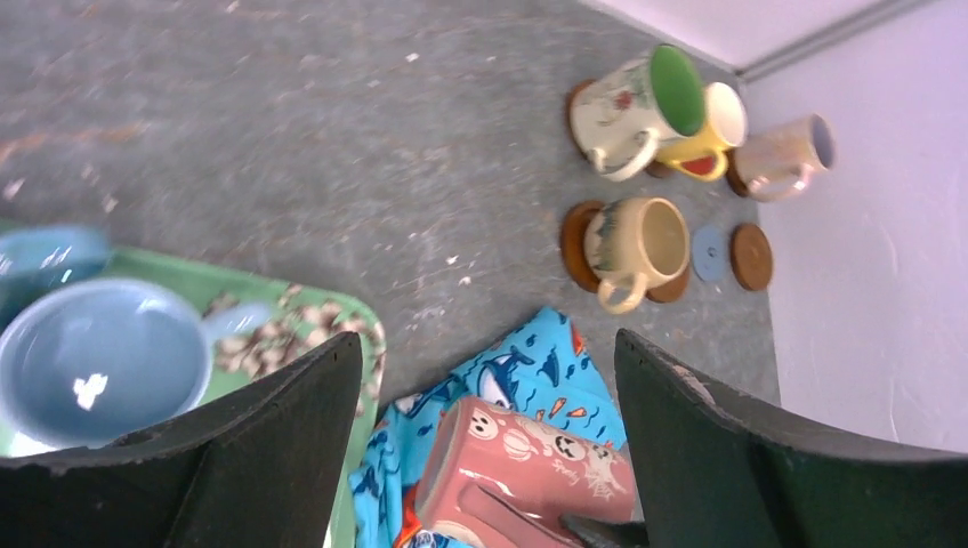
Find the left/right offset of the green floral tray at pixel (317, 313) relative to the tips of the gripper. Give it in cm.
13.7 to the left

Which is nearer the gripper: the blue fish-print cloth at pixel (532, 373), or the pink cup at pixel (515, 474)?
pink cup

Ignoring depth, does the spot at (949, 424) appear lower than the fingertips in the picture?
yes

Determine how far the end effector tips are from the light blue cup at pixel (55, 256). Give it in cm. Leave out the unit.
22.6

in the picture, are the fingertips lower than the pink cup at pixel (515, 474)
no

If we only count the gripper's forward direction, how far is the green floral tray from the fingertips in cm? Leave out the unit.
14.9

